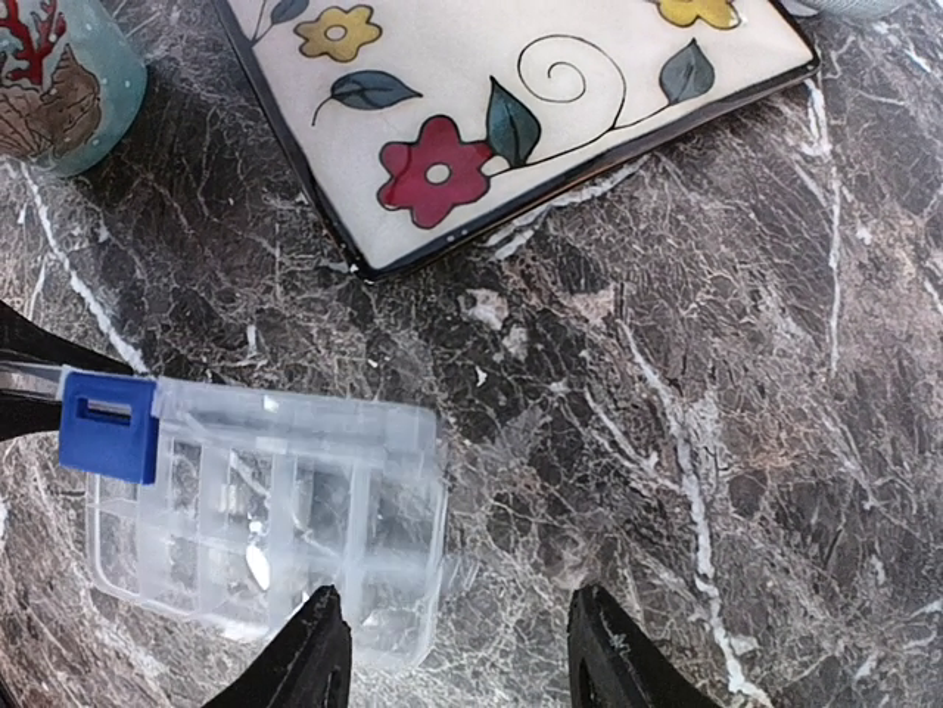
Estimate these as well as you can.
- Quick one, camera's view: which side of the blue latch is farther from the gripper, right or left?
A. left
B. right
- A
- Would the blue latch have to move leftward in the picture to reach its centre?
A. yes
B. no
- B
